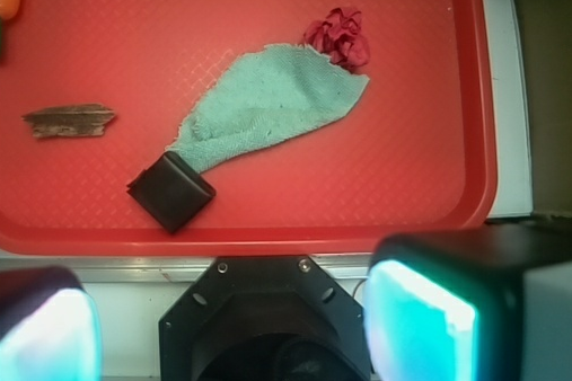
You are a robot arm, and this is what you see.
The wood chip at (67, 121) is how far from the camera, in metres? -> 0.272 metres
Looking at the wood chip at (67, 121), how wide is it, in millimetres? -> 23 millimetres
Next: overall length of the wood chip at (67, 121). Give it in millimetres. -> 63 millimetres
